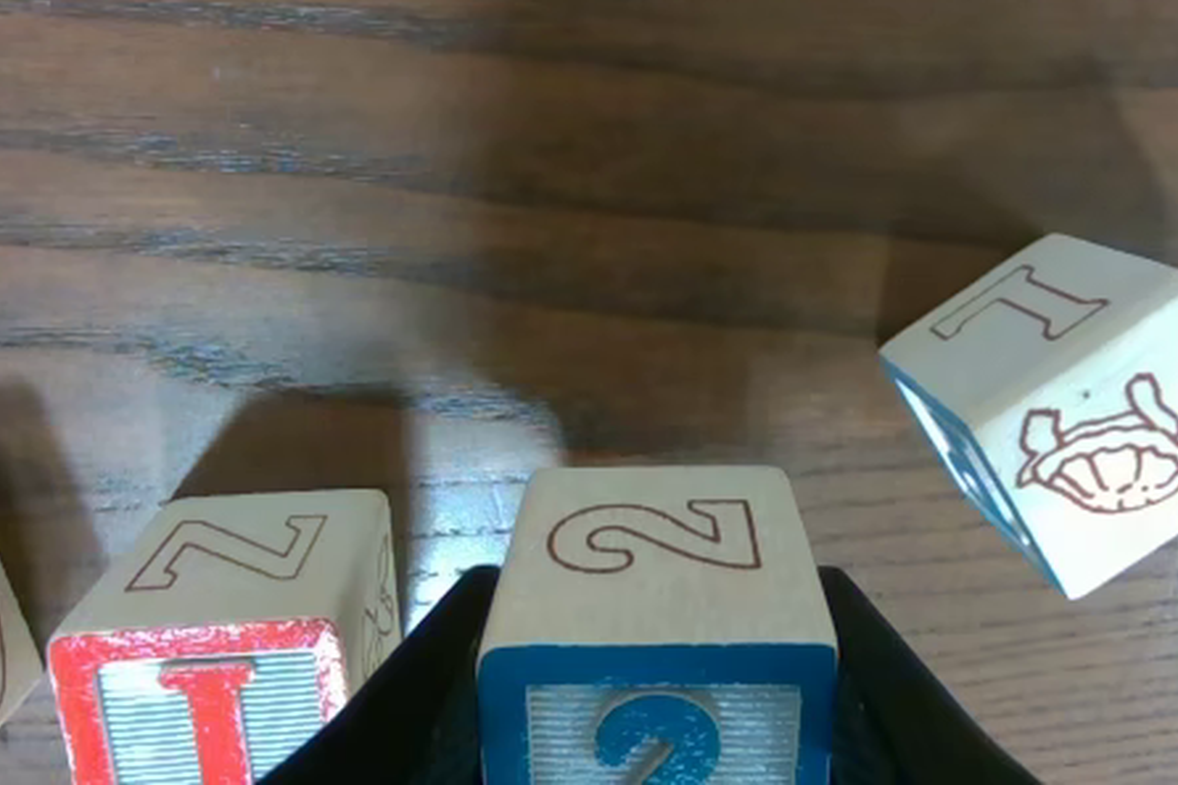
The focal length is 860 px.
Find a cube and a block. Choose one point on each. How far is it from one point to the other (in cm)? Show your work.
Cube: at (215, 648), depth ≈ 8.9 cm
Block: at (656, 654), depth ≈ 6.9 cm
Gap across the image ≈ 4.7 cm
Depth gap = 8.9 - 6.9 = 2.0 cm
Total distance = √(gap across the image² + depth gap²) = √(4.7² + 2.0²) = 5.1 cm
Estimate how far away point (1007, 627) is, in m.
0.139
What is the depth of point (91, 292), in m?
0.108
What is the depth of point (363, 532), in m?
0.109
